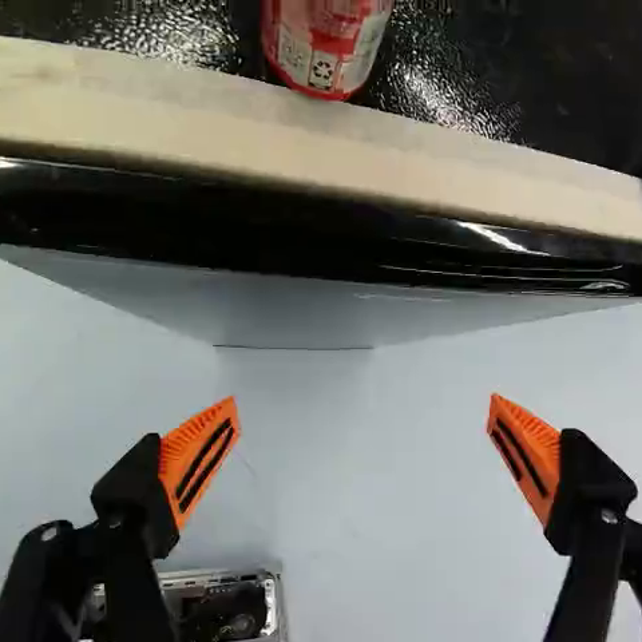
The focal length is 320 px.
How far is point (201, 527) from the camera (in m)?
0.813
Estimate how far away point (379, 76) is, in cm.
18.2
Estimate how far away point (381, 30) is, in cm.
14.0
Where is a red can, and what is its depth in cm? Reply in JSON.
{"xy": [325, 40], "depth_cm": 13.3}
